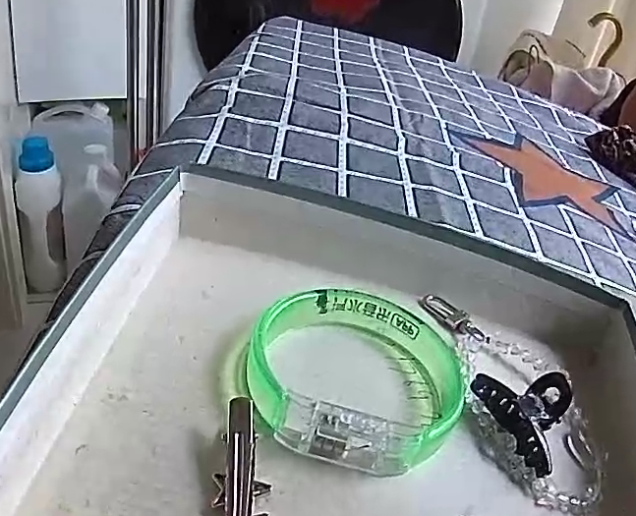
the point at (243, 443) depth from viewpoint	0.169m
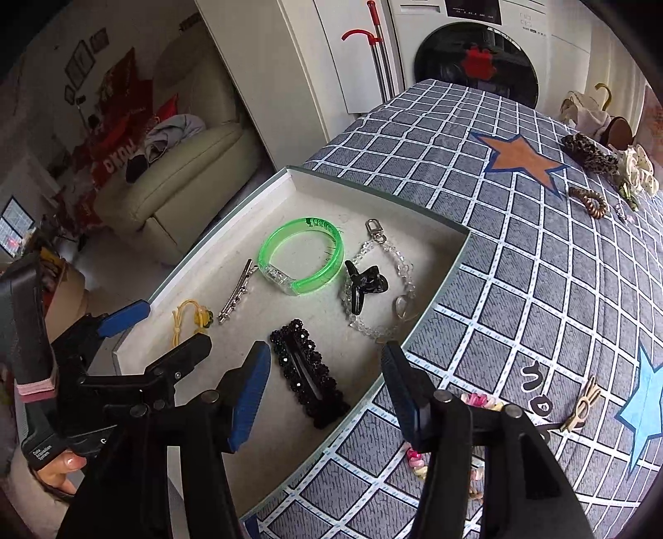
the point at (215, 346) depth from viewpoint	0.205m
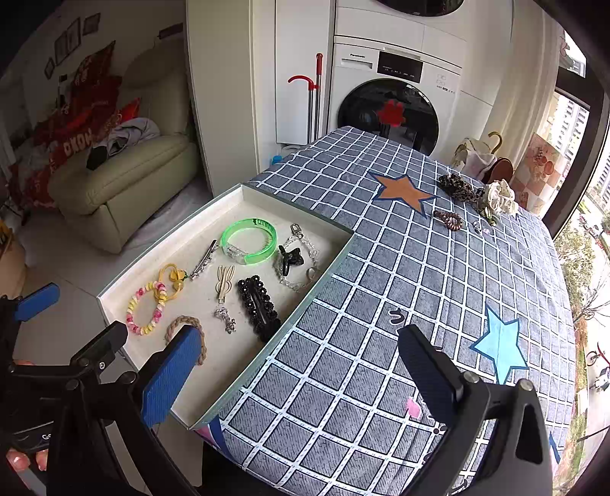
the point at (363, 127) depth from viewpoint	0.945m
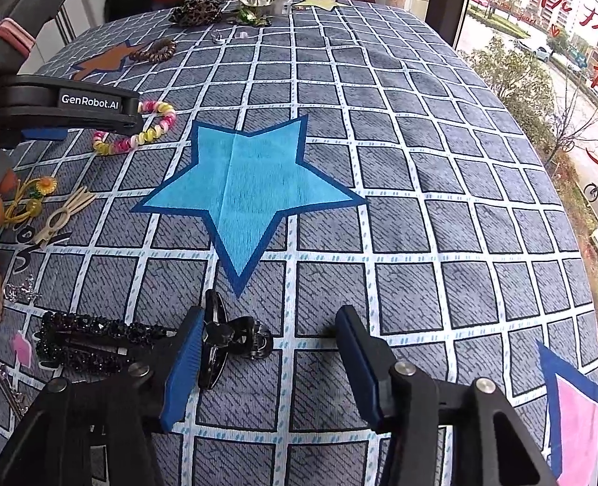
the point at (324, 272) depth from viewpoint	0.141m
